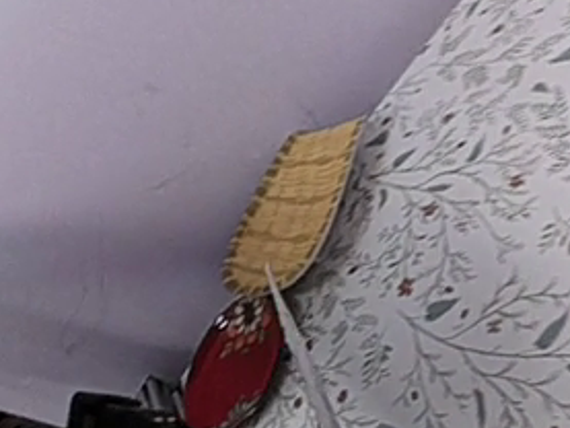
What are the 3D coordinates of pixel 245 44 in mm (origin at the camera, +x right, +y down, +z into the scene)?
(-46, -187, 766)

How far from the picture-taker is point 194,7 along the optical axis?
73.3cm

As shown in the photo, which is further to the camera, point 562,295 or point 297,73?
point 297,73

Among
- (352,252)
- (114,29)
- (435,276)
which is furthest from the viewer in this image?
(114,29)

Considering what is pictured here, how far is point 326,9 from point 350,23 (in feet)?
0.117

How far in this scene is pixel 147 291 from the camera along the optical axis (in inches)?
32.28

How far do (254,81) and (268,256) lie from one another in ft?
0.658

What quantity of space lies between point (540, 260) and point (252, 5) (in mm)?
441

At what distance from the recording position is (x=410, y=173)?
65.2cm

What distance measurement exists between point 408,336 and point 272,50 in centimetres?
38.4

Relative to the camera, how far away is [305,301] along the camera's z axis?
2.211 ft

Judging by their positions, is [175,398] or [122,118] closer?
[122,118]

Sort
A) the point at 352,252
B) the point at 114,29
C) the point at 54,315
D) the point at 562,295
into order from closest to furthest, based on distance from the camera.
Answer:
the point at 562,295, the point at 352,252, the point at 114,29, the point at 54,315

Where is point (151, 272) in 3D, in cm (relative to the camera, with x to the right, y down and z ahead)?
(-15.7, 6.6, 81.5)

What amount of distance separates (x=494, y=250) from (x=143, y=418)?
12.15 inches

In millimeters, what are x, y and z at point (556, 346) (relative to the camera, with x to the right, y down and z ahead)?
(174, 85, 423)

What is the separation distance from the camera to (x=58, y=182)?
746mm

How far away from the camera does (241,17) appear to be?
0.754 m

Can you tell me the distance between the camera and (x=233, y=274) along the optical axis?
74.8 centimetres

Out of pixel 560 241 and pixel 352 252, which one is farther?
pixel 352 252

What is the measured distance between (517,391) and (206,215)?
0.470 m

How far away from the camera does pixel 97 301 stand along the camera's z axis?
0.805 m

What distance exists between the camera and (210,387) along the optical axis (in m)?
0.703
